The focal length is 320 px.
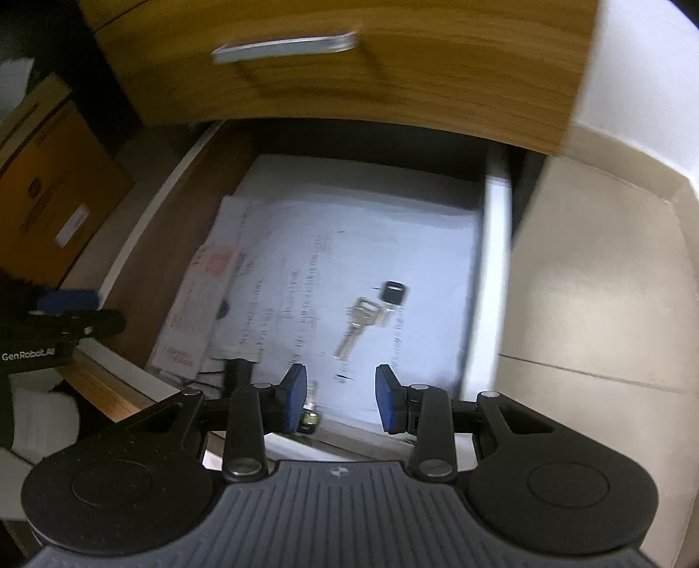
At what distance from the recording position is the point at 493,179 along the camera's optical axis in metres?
0.225

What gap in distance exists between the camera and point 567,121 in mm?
135

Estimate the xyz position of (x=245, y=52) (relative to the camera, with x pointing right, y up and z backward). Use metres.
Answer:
(-0.056, 0.144, -0.151)

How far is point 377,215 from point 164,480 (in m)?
0.318

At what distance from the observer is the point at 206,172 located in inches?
12.80

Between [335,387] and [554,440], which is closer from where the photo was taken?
[554,440]

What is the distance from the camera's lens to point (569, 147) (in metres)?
0.493

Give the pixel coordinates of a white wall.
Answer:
(647, 79)

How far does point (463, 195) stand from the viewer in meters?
0.331

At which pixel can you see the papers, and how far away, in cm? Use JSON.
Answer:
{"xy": [320, 291], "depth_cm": 30.6}

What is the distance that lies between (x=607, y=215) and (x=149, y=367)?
73.8 centimetres

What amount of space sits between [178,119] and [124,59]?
0.083 metres

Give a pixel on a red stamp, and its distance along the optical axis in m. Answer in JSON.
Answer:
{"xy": [216, 262], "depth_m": 0.333}

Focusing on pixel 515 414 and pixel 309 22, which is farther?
pixel 309 22

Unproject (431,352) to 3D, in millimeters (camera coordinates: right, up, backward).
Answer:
(77, -50, -261)

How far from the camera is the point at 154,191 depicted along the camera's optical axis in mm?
629

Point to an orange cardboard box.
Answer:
[53,206]

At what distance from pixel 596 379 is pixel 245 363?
0.439 metres

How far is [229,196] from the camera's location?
375 mm

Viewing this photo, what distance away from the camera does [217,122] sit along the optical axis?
0.319 metres

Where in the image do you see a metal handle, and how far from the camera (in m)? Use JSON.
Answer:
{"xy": [284, 46], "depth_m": 0.143}

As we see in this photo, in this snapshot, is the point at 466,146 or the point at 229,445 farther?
the point at 466,146
